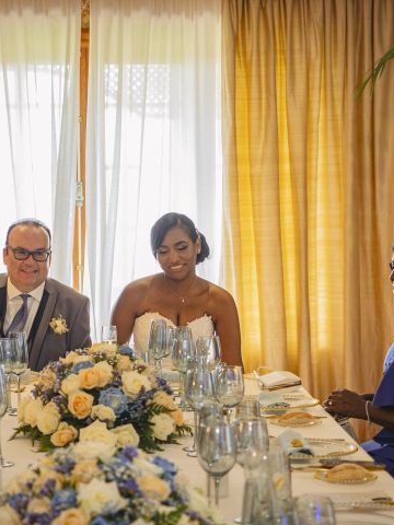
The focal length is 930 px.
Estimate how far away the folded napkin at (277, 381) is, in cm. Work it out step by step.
Opposite edges: (260, 384), (298, 376)
Actual size ≈ 15.7 cm
Size in the image = sqrt((298 - 260)^2 + (384 - 376)^2) = 39 px
Distance = focal length * actual size / size in the image = 930 * 15.7 / 39 = 374.4 cm
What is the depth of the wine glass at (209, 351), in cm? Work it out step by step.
Opposite edges: (208, 336), (208, 369)
Actual size ≈ 11.8 cm
Size in the image = 369 - 336 = 33 px
Distance = focal length * actual size / size in the image = 930 * 11.8 / 33 = 332.5 cm
